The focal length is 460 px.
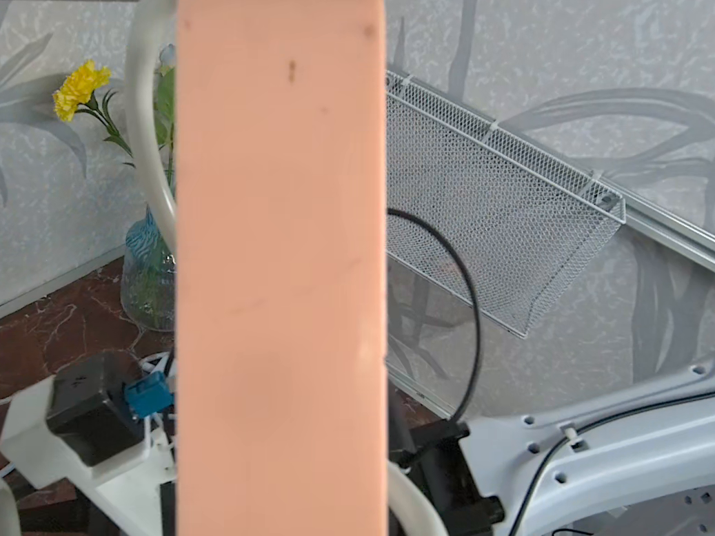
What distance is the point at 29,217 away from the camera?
582 millimetres

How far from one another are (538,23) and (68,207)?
66.5 cm

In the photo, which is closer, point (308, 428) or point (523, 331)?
point (308, 428)

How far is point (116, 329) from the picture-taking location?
62.1 cm

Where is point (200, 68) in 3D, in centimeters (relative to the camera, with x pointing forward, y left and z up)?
(6.8, 2.3, 2.7)

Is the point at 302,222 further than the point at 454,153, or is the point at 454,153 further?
the point at 454,153

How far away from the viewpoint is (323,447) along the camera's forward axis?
0.211ft

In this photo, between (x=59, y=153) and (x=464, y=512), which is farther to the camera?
(x=59, y=153)

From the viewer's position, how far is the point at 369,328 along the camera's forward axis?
0.07 metres

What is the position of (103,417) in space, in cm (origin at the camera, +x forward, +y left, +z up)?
(17.1, 10.4, -5.7)

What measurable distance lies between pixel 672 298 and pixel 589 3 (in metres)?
0.36

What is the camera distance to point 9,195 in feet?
1.77

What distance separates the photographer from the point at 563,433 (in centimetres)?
27.9

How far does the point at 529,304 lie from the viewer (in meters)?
0.72

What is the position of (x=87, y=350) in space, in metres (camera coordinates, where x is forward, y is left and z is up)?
(0.573, 0.366, -0.105)

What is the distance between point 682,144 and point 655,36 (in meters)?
0.12

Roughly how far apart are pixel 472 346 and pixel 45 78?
0.71 meters

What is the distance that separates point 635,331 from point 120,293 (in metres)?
0.75

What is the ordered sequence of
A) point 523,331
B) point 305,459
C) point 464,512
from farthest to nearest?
point 523,331, point 464,512, point 305,459

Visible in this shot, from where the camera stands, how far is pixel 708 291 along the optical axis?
668 millimetres

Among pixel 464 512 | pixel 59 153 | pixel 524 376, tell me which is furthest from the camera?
pixel 524 376

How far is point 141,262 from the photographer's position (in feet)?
1.96

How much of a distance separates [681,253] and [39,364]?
2.646 ft
